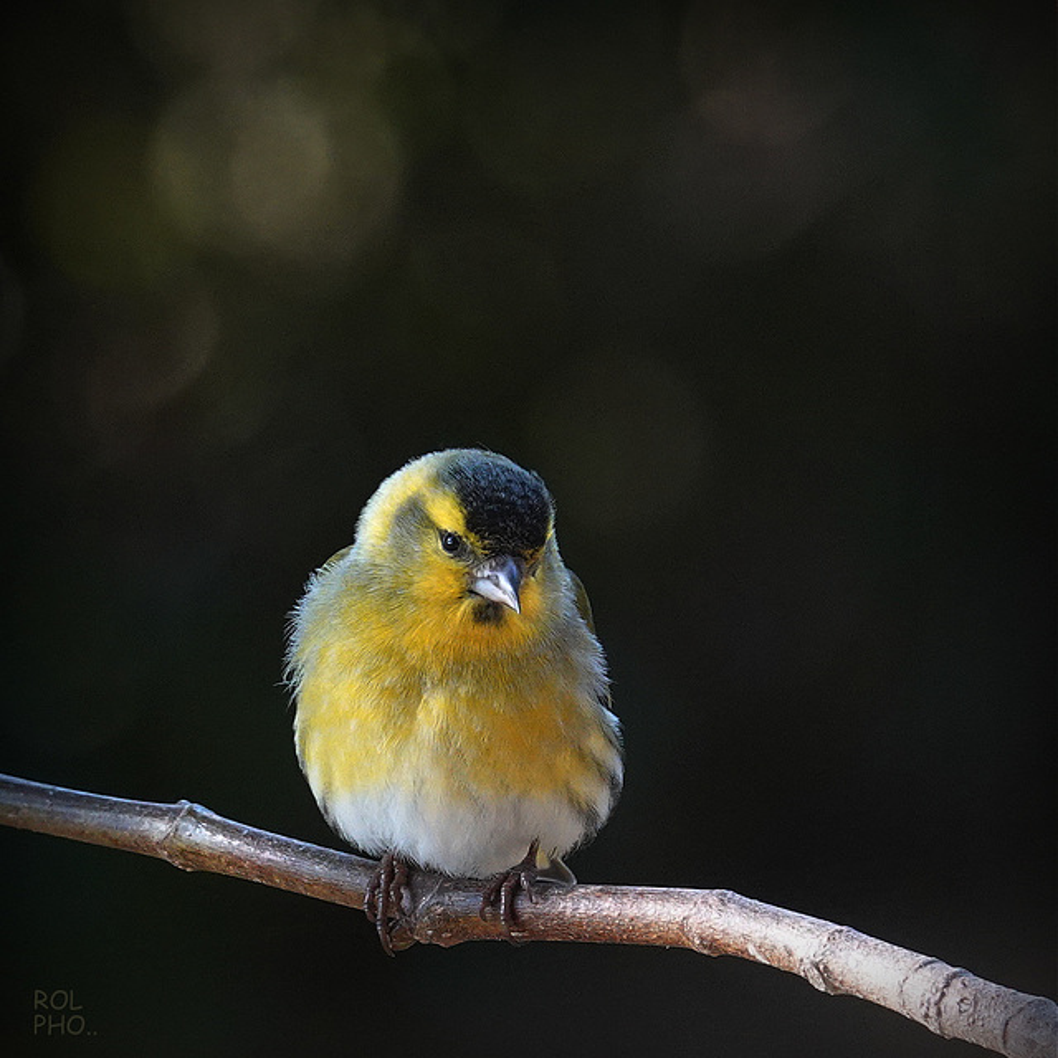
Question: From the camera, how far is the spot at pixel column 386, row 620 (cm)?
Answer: 35.3 centimeters

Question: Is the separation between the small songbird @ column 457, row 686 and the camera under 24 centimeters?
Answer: no

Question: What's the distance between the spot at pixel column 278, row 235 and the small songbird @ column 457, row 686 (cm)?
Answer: 8.6 centimeters

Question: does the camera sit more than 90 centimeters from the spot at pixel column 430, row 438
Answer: no

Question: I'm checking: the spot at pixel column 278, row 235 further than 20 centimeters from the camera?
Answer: yes

